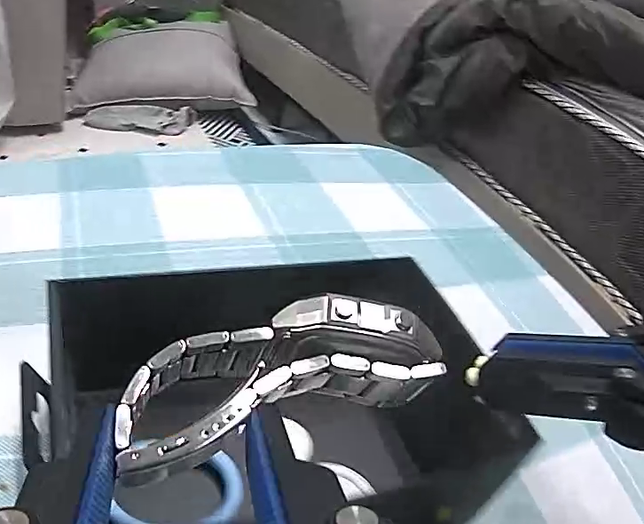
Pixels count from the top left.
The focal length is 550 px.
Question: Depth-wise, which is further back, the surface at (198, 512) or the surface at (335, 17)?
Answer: The surface at (335, 17)

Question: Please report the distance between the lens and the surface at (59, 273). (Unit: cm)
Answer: About 30.9 centimeters

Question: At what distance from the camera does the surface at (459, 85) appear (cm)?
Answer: About 76.5 centimeters

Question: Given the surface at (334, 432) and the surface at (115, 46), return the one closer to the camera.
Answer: The surface at (334, 432)

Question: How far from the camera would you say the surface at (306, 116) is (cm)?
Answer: About 136.9 centimeters

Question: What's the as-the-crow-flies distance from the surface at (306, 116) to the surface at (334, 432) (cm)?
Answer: About 119.6 centimeters

